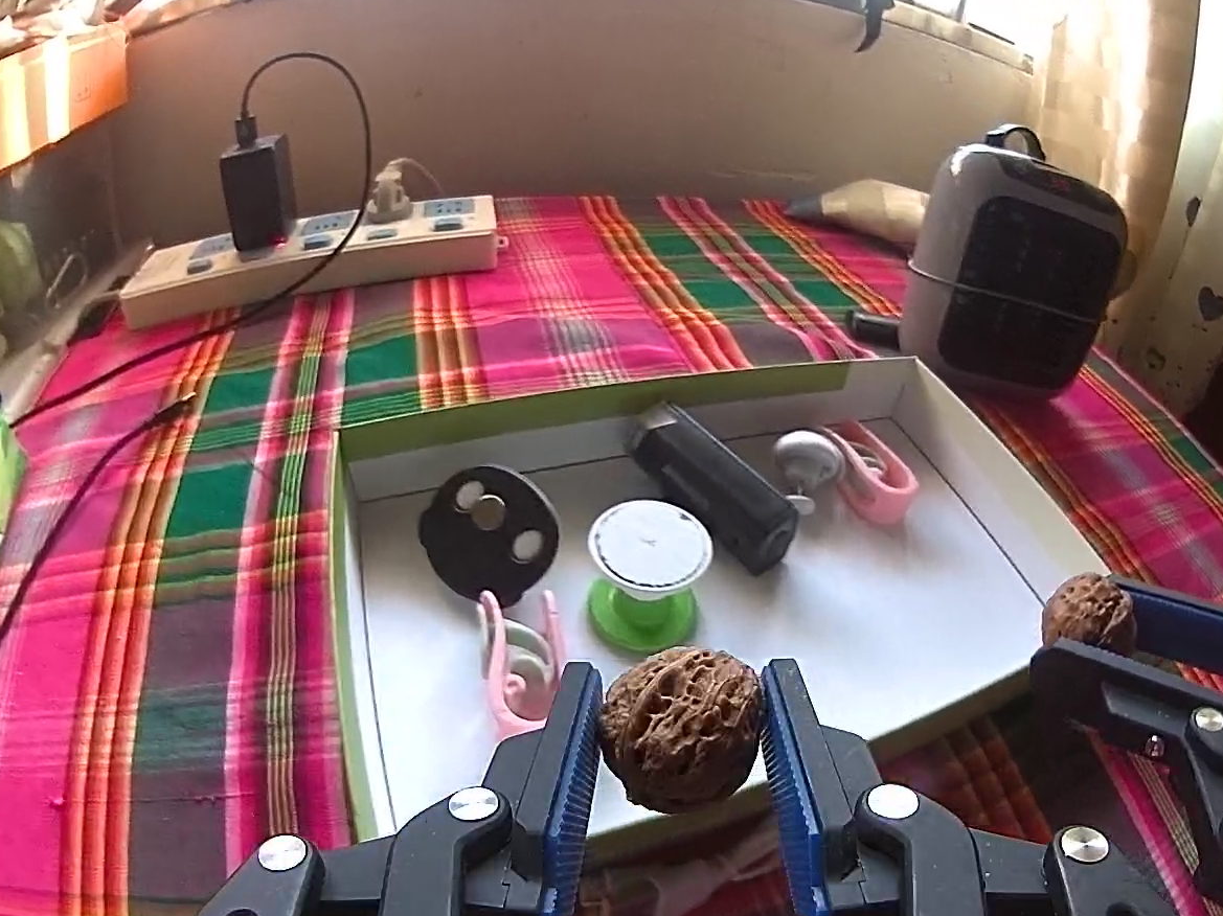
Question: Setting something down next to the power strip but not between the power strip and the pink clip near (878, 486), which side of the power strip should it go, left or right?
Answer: left

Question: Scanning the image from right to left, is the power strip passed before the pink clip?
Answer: no

